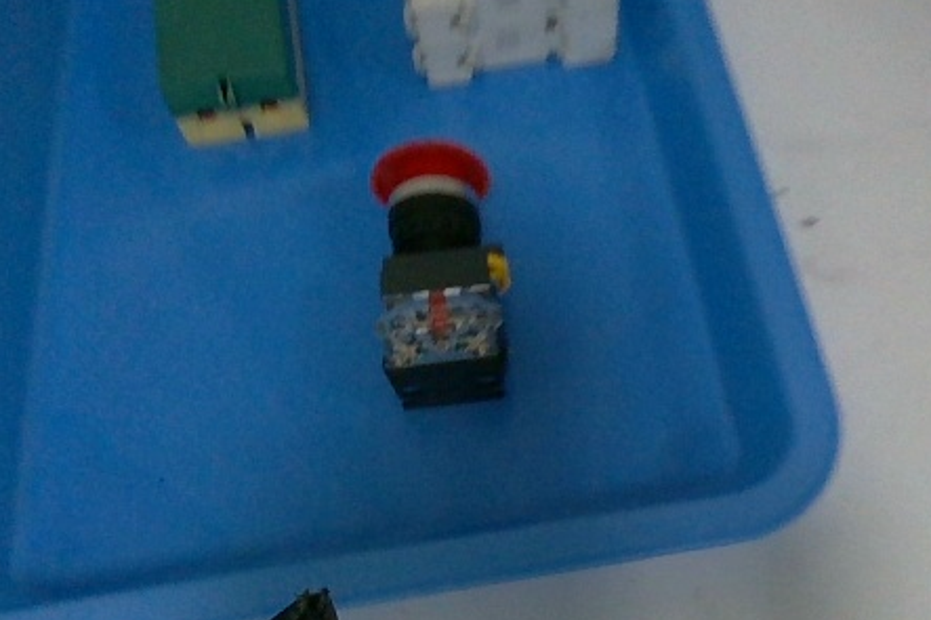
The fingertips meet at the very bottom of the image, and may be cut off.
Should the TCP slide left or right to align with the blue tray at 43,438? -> Left.
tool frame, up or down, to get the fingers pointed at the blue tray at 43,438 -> Down.
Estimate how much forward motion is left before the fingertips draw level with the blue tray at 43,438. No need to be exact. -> 0.16 m.
